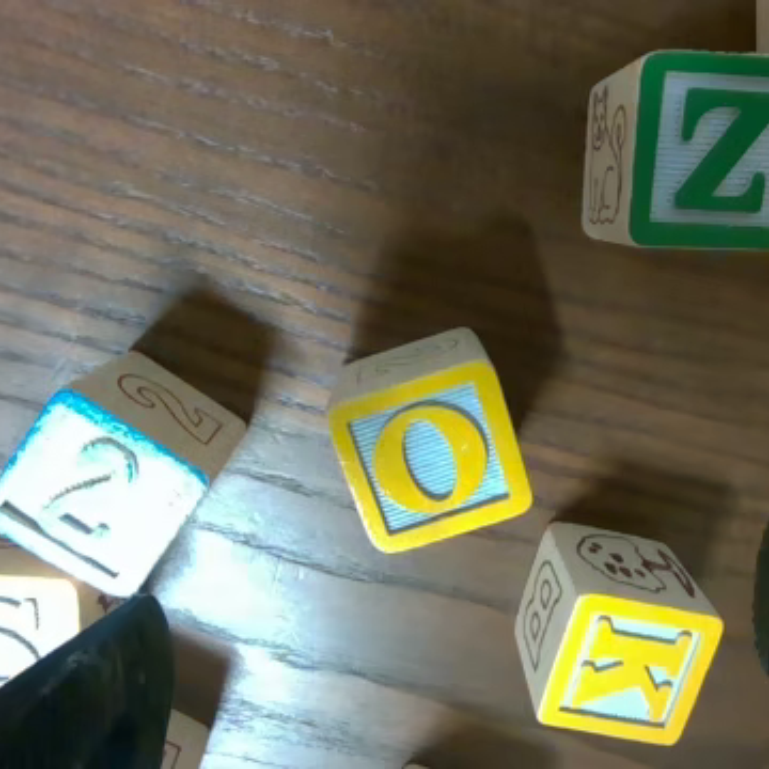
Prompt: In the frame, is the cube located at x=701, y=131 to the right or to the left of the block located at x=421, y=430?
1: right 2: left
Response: 1

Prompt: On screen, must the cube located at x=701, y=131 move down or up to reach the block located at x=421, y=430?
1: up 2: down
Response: 2

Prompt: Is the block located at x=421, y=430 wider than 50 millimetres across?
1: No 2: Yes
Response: 1

